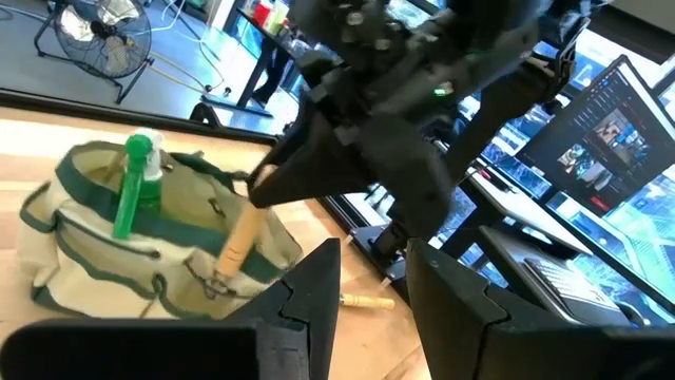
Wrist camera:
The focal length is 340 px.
[INFO] pixel [307, 279] depth (from camera) (cm): 7.5
[INFO] pixel [203, 68] camera depth (cm): 336.2
[INFO] pixel [582, 94] vs pixel [634, 251] nearer: pixel [582, 94]
[INFO] closer: pixel [636, 253] or pixel [653, 151]: pixel [653, 151]
[INFO] 3D dist pixel [203, 68] to pixel [307, 279] (cm): 377.2
[INFO] depth to pixel [601, 300] (cm): 106.1
